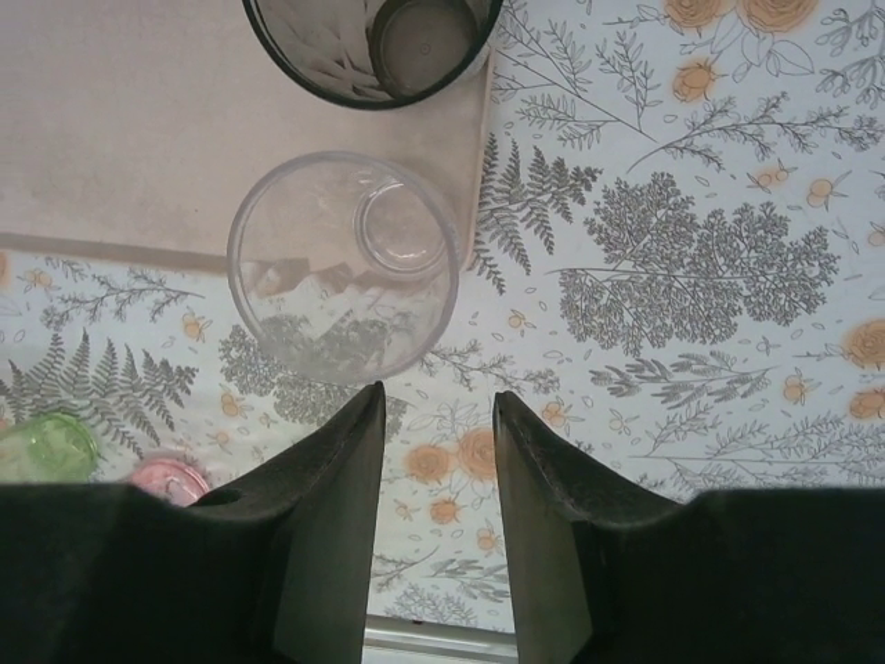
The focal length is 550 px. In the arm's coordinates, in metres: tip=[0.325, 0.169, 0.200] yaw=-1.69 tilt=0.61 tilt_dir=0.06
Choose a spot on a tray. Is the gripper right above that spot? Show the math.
Tray: at (148, 109)
Spot straight below the gripper: (482, 278)
Gap right in the image ≈ -0.199 m
Gap up in the image ≈ 0.097 m
Image right, in the arm's axes = (cos(yaw), sin(yaw)) = (cos(-1.69), sin(-1.69)) = (-0.119, -0.993)
Image up, in the arm's axes = (-sin(yaw), cos(yaw)) = (0.993, -0.119)
Move = gap right × image right + gap up × image up = -0.199 × (-0.119, -0.993) + 0.097 × (0.993, -0.119) = (0.120, 0.186) m
New position = tip + move = (0.325, 0.169) + (0.120, 0.186) = (0.445, 0.355) m
Distance to move = √(0.120² + 0.186²) = 0.221 m
Lined up (within 0.02 m)? 0.221 ≥ 0.02, so no
